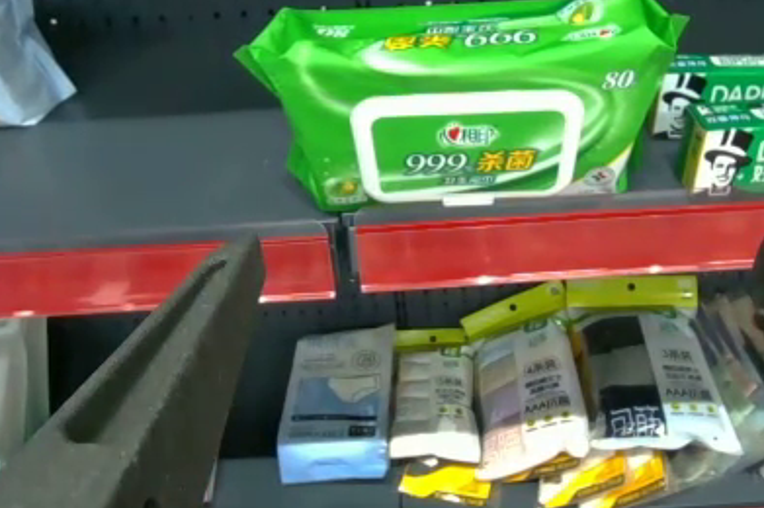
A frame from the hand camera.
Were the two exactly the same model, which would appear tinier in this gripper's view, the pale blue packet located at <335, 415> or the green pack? the pale blue packet
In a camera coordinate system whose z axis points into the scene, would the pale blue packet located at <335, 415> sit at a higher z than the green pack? yes
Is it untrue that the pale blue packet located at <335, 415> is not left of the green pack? yes
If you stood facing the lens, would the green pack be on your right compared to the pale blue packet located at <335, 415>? no
